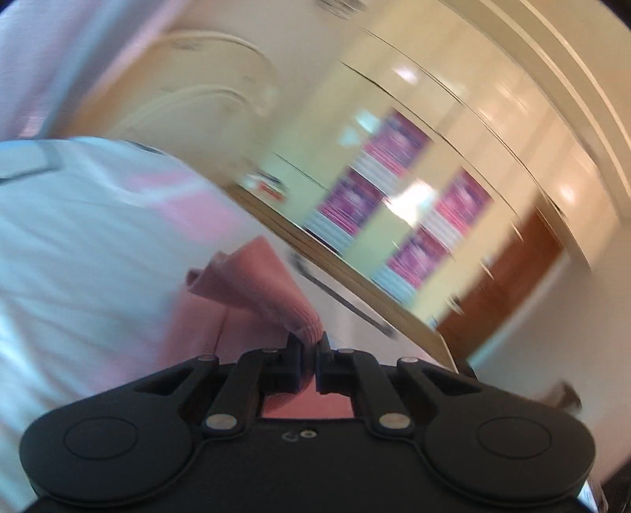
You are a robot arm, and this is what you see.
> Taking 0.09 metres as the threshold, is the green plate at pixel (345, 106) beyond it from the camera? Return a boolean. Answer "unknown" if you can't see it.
unknown
